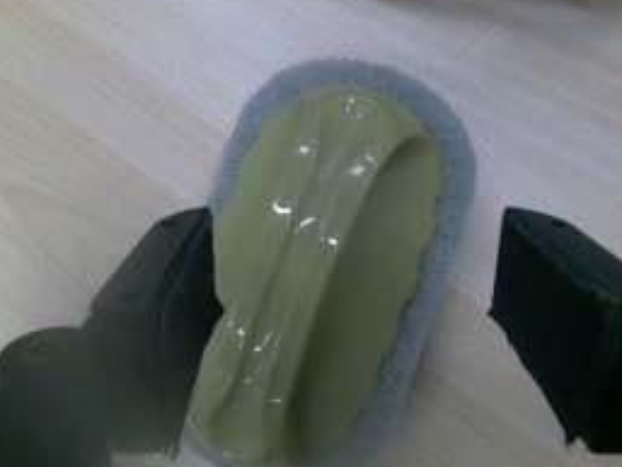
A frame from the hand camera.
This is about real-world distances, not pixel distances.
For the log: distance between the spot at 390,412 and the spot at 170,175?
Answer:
The distance is about 0.113 m.
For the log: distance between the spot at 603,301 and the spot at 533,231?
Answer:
The distance is about 0.023 m.
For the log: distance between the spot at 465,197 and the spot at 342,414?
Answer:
The distance is about 0.080 m.
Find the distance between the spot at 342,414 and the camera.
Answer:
Its depth is about 0.157 m.
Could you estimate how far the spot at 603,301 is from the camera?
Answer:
I'd say 0.071 m.
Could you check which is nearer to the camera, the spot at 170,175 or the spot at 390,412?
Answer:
The spot at 390,412 is closer to the camera.
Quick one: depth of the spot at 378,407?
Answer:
Roughly 0.166 m from the viewpoint.
